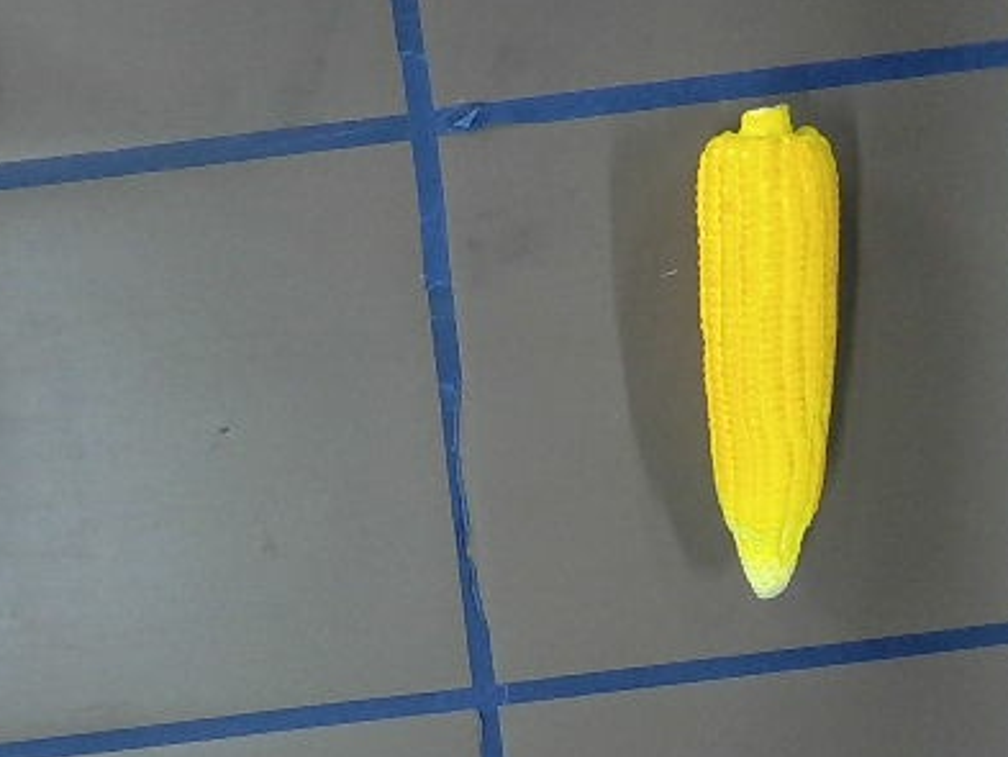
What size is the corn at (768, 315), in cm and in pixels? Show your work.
Real size ≈ 18.7 cm
Edge pixels: (768, 109), (768, 596)
Size in pixels = 596 - 109 = 487 px
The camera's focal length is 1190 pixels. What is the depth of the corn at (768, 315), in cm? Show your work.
Depth = focal length * real size / size in pixels = 1190 * 18.7 / 487 = 45.7 cm
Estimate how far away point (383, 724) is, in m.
0.51
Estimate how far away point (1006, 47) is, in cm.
45.2
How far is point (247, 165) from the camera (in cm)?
45.5
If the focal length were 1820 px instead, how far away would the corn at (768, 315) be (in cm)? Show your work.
Depth = focal length * real size / size in pixels = 1820 * 18.7 / 487 = 69.9 cm
